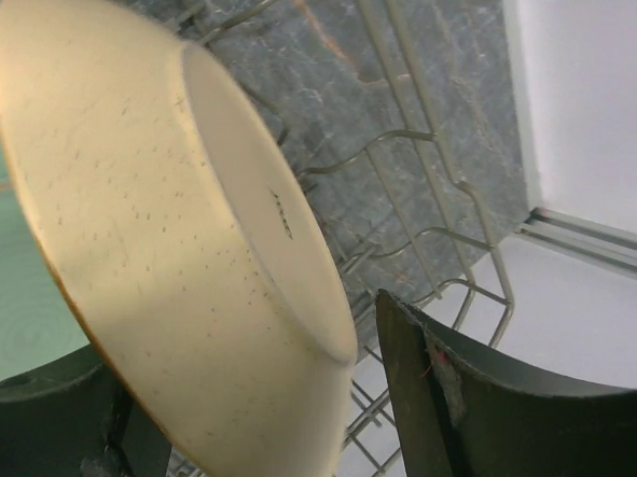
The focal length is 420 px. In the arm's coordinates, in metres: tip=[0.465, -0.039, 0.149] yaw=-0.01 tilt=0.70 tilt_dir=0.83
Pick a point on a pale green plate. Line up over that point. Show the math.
Pale green plate: at (10, 321)
Where the gripper would land: (179, 213)
Gap right in the image ≈ -0.088 m
Gap up in the image ≈ -0.010 m
Image right, in the arm's axes = (cos(yaw), sin(yaw)) = (cos(-0.01), sin(-0.01)) = (1.000, -0.010)
Image up, in the arm's axes = (-sin(yaw), cos(yaw)) = (0.010, 1.000)
Move = gap right * image right + gap up * image up = -0.088 * (1.000, -0.010) + (-0.010) * (0.010, 1.000) = (-0.088, -0.009) m
New position = tip + move = (0.465, -0.039) + (-0.088, -0.009) = (0.377, -0.048) m
Length of the move = sqrt((-0.088)^2 + (-0.009)^2) = 0.088 m
Lined up to begin with (within 0.02 m)? 0.088 >= 0.02, so no
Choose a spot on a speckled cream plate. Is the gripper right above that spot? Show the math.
Speckled cream plate: at (168, 215)
Where the gripper would land: (179, 213)
Gap right in the image ≈ -0.048 m
Gap up in the image ≈ 0.052 m
Image right, in the arm's axes = (cos(yaw), sin(yaw)) = (cos(-0.01), sin(-0.01)) = (1.000, -0.010)
Image up, in the arm's axes = (-sin(yaw), cos(yaw)) = (0.010, 1.000)
Move = gap right * image right + gap up * image up = -0.048 * (1.000, -0.010) + 0.052 * (0.010, 1.000) = (-0.047, 0.052) m
New position = tip + move = (0.465, -0.039) + (-0.047, 0.052) = (0.418, 0.013) m
Length of the move = sqrt((-0.047)^2 + 0.052^2) = 0.070 m
Lined up (within 0.02 m)? 0.070 >= 0.02, so no
